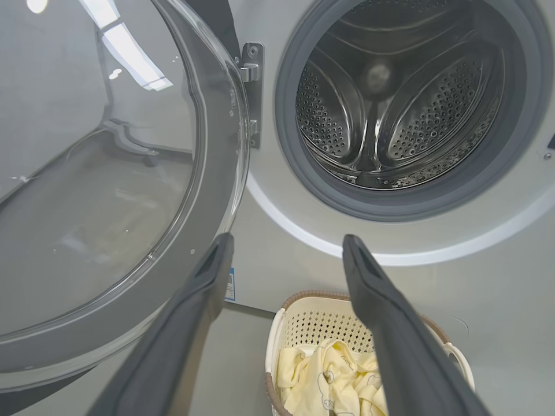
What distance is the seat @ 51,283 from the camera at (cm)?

Not visible

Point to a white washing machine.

288,260

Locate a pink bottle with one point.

No pink bottle visible

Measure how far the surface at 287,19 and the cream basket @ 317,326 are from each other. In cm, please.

49.9cm

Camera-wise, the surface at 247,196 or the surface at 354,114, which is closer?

The surface at 247,196

